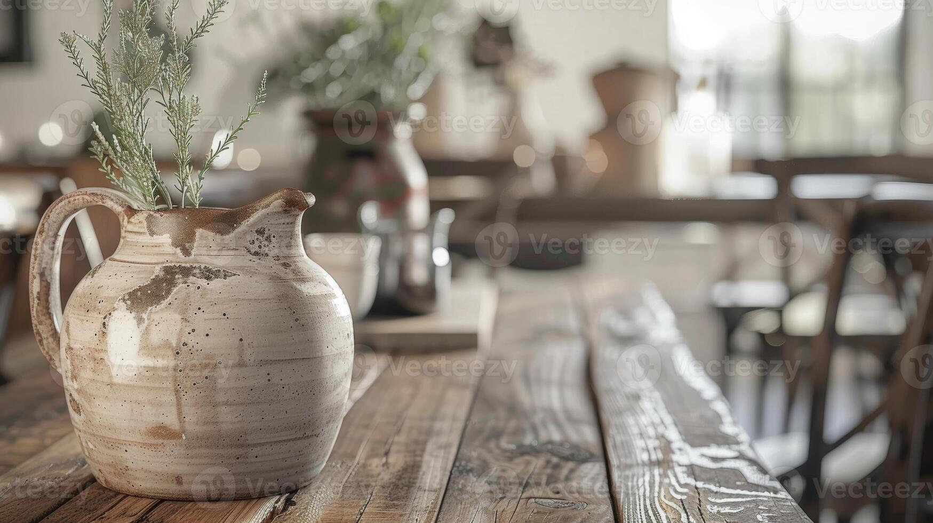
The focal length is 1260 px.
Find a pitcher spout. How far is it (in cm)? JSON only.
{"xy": [286, 199], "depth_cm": 85.0}
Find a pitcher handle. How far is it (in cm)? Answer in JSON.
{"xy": [52, 261], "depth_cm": 89.1}
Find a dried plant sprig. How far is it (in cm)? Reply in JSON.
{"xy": [230, 137], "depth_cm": 84.0}
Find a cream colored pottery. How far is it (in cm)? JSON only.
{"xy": [198, 348], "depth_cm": 81.3}
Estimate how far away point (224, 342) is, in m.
0.82
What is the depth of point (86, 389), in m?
0.84
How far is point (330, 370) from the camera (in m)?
0.86
